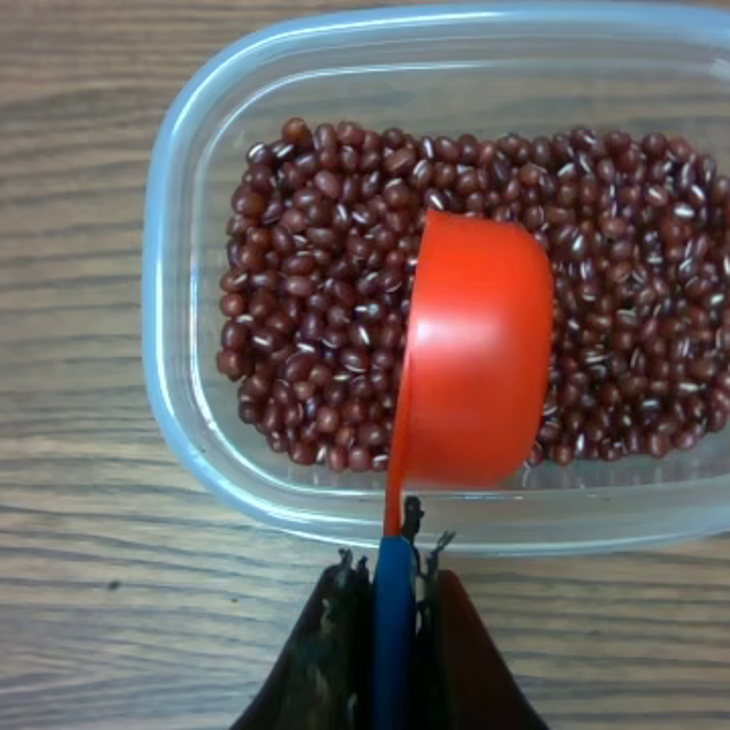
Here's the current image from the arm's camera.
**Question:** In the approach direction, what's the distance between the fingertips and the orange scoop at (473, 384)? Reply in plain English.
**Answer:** Along where the gripper points, the separation between its tips and the orange scoop at (473, 384) is 43 mm.

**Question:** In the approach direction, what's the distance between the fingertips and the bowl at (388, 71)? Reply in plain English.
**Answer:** Along where the gripper points, the separation between its tips and the bowl at (388, 71) is 102 mm.

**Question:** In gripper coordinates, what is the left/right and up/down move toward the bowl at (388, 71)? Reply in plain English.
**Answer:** To center the bowl at (388, 71) on the tool axis, the gripper moves 6 mm to the left and 69 mm up.

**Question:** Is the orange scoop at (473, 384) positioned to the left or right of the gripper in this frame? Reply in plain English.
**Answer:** To center on the orange scoop at (473, 384), the arm must translate right.

